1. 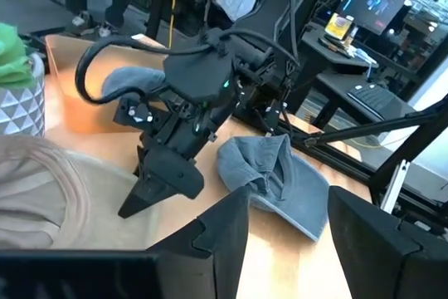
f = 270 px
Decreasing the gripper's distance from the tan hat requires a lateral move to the left.
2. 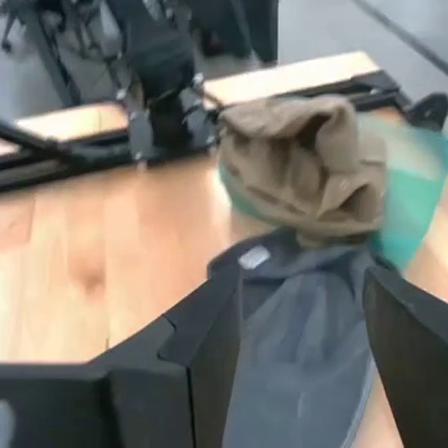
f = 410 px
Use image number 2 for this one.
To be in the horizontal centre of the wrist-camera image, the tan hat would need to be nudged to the left.
